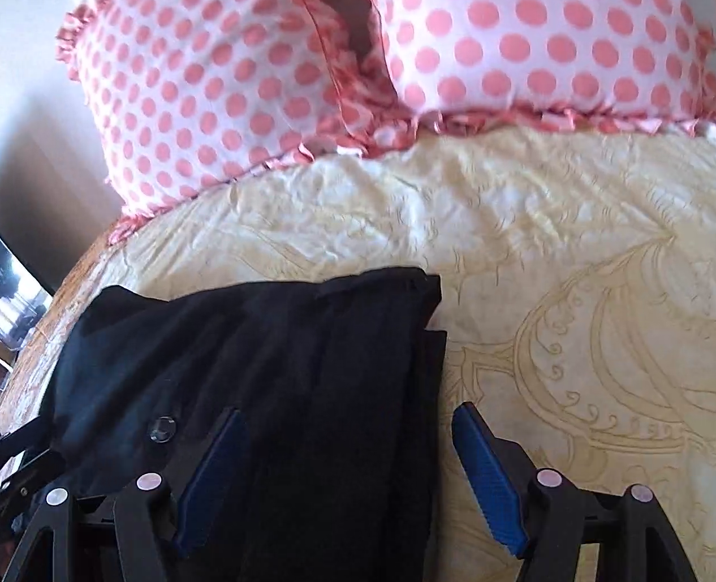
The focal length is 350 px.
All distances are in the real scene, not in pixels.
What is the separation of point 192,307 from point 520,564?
7.90 inches

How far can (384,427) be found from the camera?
11.4 centimetres

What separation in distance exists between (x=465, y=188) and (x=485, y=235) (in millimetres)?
55

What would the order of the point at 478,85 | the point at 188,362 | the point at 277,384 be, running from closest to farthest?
1. the point at 277,384
2. the point at 188,362
3. the point at 478,85

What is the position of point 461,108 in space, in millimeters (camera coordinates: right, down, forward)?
(100, -177, 294)

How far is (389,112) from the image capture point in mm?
338

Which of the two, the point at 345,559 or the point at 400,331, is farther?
the point at 400,331

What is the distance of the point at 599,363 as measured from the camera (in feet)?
0.395

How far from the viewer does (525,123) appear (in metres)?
0.275

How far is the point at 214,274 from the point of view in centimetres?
27.4

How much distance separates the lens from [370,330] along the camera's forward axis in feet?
0.480

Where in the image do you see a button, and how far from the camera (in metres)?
(162,428), 0.140 metres

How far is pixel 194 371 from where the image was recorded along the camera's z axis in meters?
0.157

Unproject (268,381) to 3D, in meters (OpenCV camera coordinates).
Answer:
(-0.037, 0.037, 0.139)

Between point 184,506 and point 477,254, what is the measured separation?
0.179 m

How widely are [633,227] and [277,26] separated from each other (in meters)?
0.381

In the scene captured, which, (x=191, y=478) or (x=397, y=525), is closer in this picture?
(x=191, y=478)

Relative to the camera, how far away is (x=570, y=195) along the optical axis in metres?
0.195
